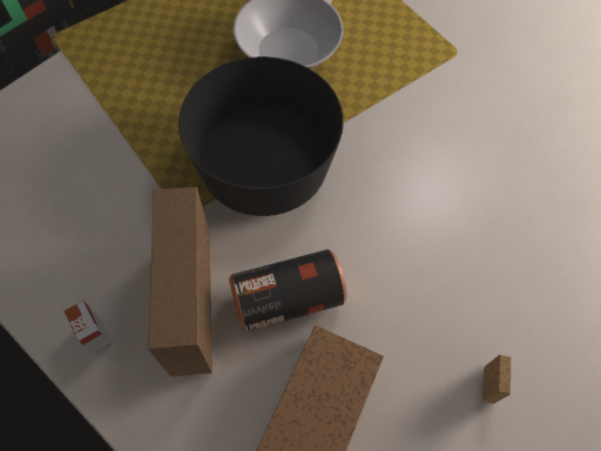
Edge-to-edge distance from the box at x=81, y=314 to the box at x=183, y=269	6.6 cm
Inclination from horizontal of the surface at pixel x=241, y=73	82°
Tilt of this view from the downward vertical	27°
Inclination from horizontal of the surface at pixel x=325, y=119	81°
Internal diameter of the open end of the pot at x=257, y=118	19.4 cm
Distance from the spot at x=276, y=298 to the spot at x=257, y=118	29.0 cm
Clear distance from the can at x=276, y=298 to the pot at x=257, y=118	7.4 cm
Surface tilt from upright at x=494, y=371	2°
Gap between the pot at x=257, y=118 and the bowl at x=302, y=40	2.4 cm
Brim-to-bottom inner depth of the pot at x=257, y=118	8.1 cm
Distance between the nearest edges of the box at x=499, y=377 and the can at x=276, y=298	16.9 cm
